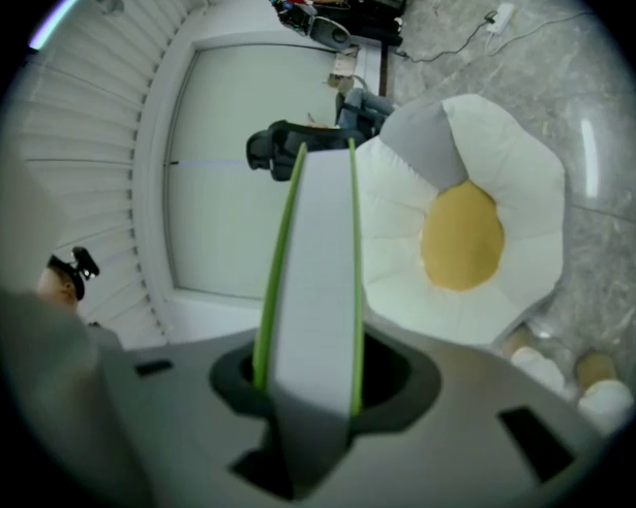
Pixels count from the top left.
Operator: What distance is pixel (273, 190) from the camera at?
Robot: Approximately 162 centimetres.
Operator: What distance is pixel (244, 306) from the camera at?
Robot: Approximately 191 centimetres.
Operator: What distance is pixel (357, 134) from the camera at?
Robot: Approximately 76 centimetres.
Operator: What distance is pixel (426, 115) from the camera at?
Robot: Approximately 30 centimetres.
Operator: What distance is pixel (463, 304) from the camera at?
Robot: Approximately 36 centimetres.
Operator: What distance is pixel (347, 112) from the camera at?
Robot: Approximately 78 centimetres.
